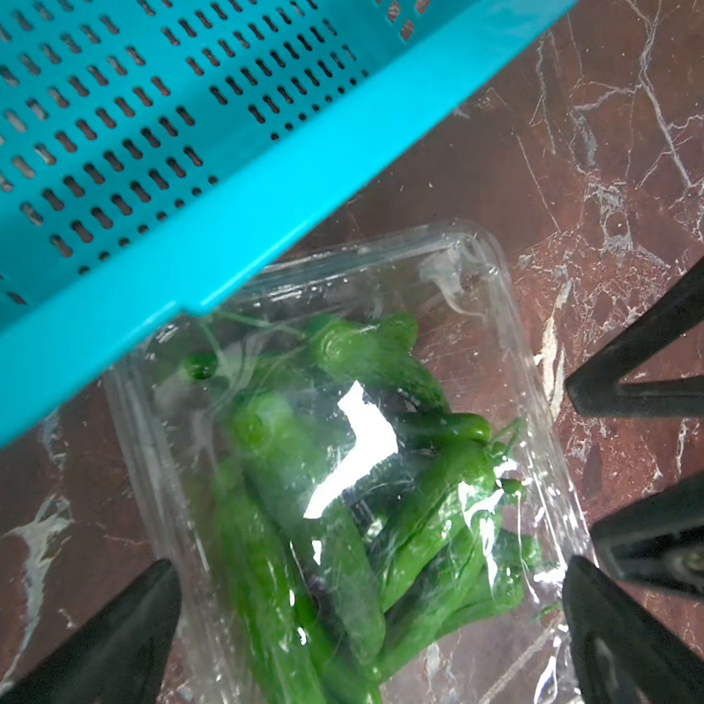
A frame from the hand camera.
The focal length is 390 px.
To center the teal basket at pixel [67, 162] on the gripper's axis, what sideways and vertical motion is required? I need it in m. Left: 0.120 m, up: 0.080 m
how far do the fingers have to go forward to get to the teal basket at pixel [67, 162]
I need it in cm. 11.0 cm
